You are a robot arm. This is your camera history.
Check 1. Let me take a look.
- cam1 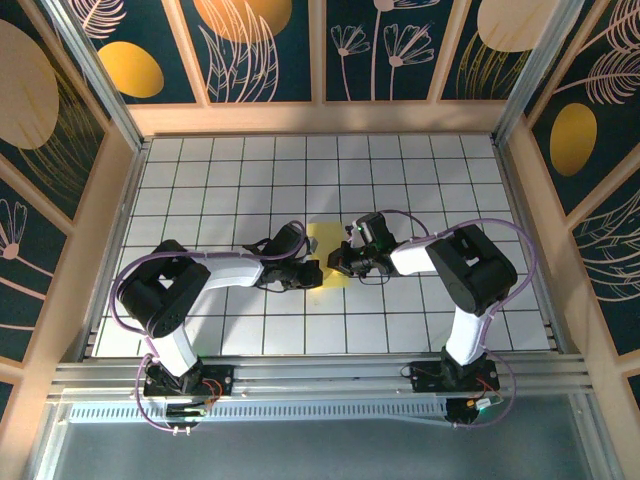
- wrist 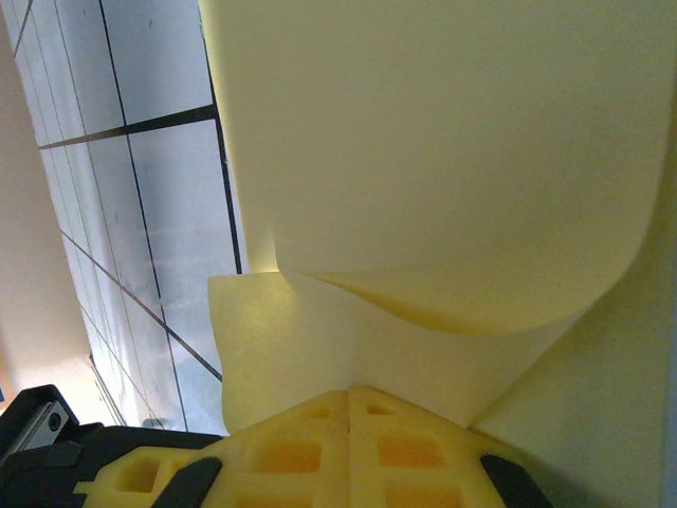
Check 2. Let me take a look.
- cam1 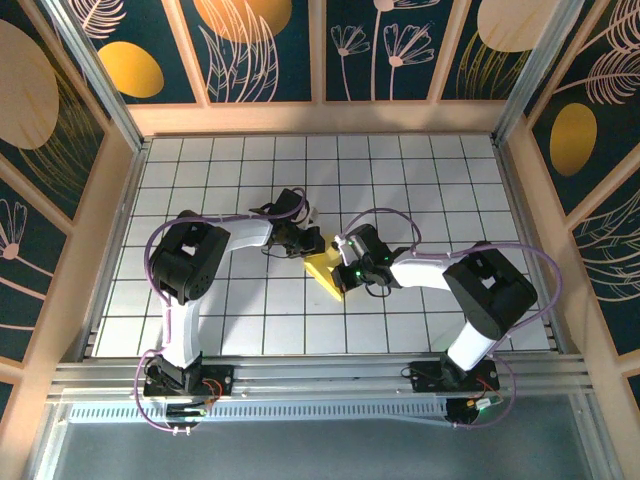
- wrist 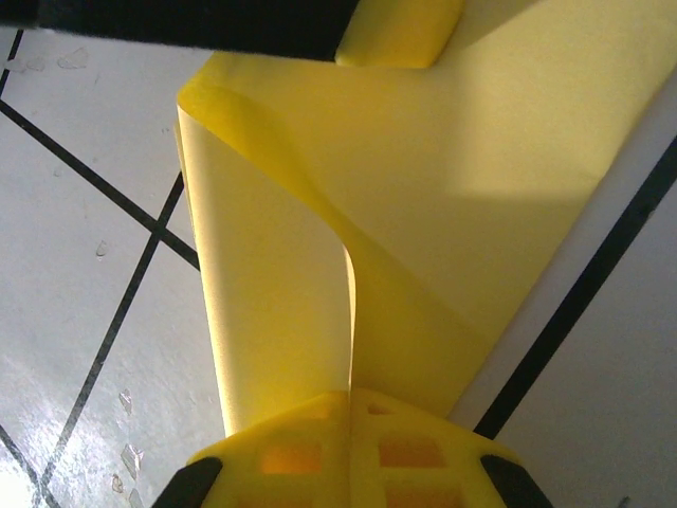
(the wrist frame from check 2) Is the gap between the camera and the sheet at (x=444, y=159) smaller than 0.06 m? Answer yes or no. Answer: no
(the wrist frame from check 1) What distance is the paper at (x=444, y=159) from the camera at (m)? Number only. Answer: 0.062
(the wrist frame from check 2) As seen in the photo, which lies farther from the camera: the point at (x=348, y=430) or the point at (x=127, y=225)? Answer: point at (x=127, y=225)
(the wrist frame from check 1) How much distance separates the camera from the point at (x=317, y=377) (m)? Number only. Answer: 0.101
